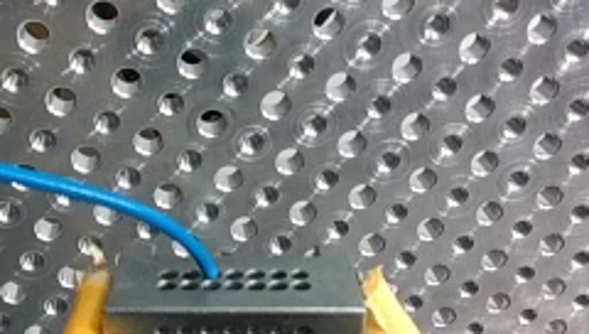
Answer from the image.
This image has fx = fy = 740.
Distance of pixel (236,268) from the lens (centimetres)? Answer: 12.5
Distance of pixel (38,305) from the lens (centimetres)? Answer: 24.3
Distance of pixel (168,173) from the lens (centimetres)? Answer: 22.8
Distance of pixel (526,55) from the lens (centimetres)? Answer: 23.1
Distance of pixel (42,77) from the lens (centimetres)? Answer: 20.6
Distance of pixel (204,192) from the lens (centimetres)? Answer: 23.4
